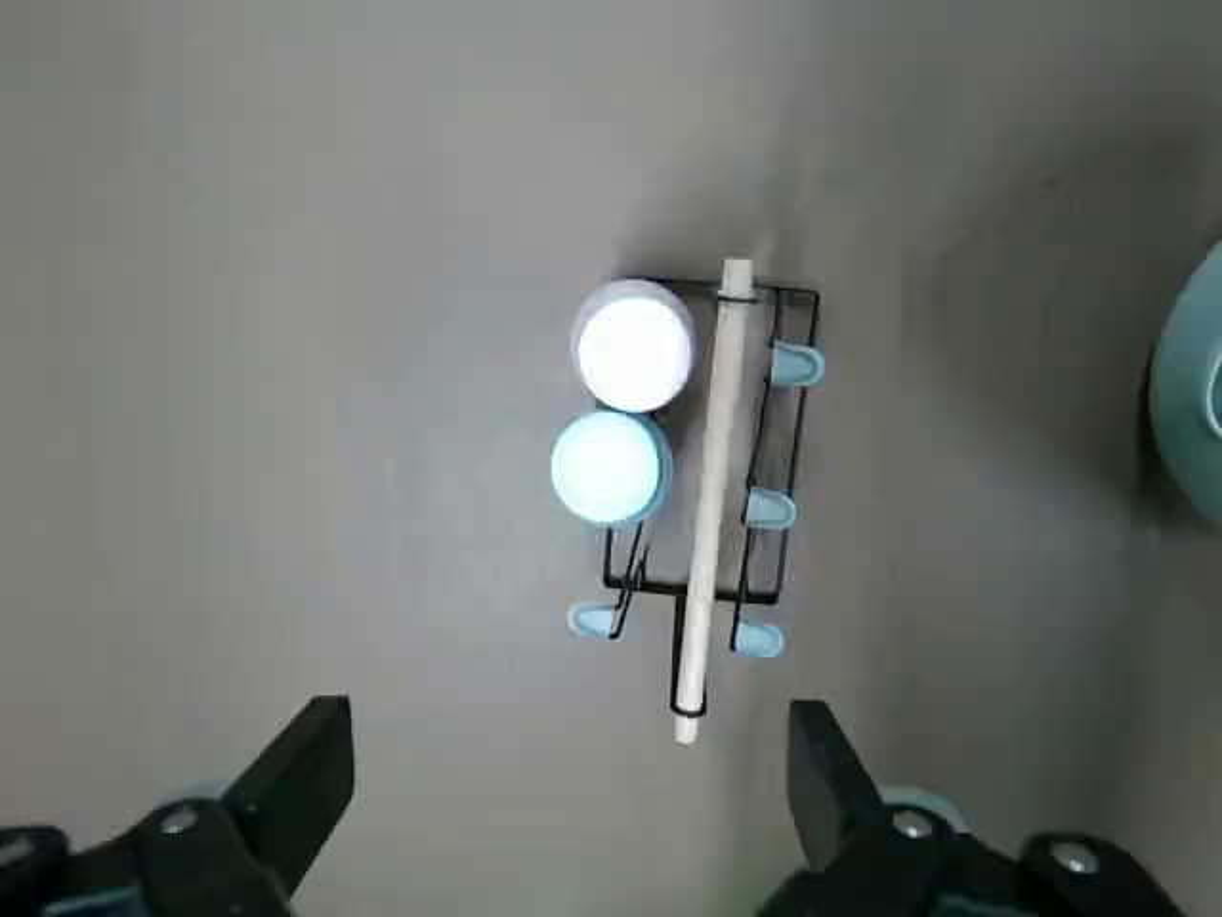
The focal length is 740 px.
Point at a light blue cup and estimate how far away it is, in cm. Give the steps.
Location: (613, 459)
Edge pixels: (612, 411), (612, 526)
Size in the image = 526 - 411 = 115 px
True size ≈ 6.0 cm
Distance from the camera = focal length * true size / size in the image = 740 * 6.0 / 115 = 38.6 cm
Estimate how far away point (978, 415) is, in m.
0.515
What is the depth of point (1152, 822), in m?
0.572
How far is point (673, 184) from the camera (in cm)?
49.6
